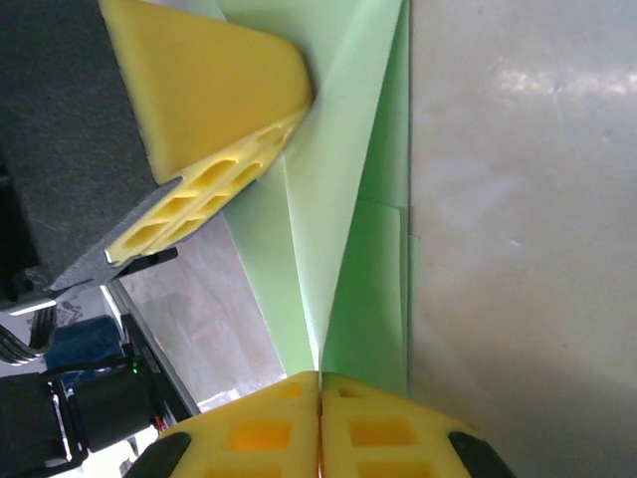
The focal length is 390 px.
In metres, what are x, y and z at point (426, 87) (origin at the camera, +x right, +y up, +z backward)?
(0.019, 0.027, -0.067)

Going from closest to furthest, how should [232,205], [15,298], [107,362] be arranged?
1. [15,298]
2. [232,205]
3. [107,362]

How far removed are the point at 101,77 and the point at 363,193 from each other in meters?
0.054

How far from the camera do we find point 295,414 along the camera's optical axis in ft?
0.229

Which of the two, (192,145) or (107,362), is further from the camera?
(107,362)

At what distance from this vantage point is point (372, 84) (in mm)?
76

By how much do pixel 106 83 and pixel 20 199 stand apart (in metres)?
0.030

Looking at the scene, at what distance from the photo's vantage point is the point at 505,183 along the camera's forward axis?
0.060 meters

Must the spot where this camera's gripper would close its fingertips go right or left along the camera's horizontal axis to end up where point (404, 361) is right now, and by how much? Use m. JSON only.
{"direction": "right", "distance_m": 0.019}

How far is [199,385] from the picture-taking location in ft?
0.816

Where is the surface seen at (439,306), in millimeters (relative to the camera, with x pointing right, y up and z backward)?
(24, -12, -76)

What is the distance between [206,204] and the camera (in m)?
0.103

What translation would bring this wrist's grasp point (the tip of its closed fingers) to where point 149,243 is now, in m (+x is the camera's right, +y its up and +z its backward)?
(-0.041, 0.035, -0.001)

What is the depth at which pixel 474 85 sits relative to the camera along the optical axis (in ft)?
0.199

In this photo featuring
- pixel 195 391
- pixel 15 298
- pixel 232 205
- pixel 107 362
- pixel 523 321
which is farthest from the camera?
pixel 107 362

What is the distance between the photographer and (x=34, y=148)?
74mm

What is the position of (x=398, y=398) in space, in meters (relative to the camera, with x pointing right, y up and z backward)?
(0.015, -0.030, -0.075)

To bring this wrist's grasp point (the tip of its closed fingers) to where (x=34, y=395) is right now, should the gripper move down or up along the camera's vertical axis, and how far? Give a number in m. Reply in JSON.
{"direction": "down", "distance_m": 0.085}

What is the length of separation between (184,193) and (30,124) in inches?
1.20

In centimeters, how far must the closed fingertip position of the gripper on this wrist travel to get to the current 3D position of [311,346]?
1.8

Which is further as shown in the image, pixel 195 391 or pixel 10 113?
pixel 195 391

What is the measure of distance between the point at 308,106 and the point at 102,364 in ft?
1.225

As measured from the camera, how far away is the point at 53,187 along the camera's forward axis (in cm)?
7.4

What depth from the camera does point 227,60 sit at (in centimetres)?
7.6

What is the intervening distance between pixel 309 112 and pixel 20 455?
0.330 m

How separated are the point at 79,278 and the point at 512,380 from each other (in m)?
0.089

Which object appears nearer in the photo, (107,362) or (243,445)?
(243,445)
